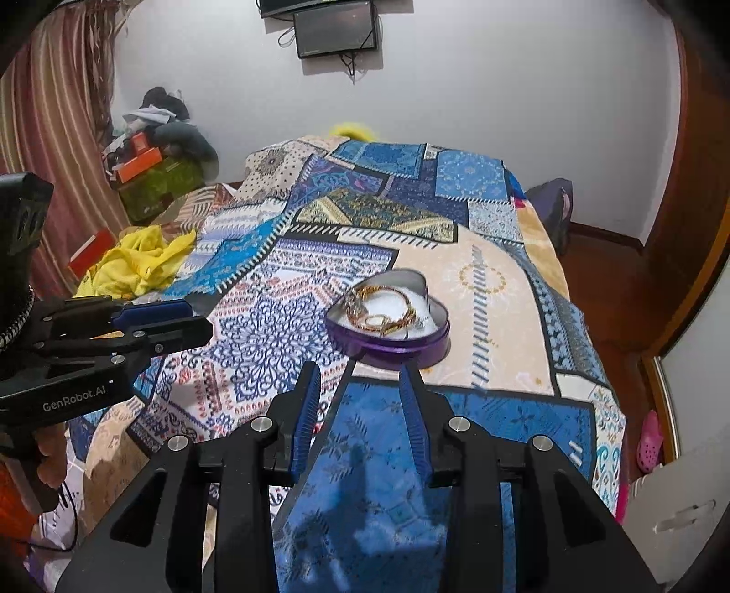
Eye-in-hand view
<question>depth of the spot at (277, 353)</question>
<answer>25.0 cm</answer>
<question>Camera distance of the spot at (550, 275)?</question>
<answer>45.1 cm</answer>
<question>Which is nearest the camera out of the spot at (470, 335) and the spot at (310, 181)?</question>
<answer>the spot at (470, 335)</answer>
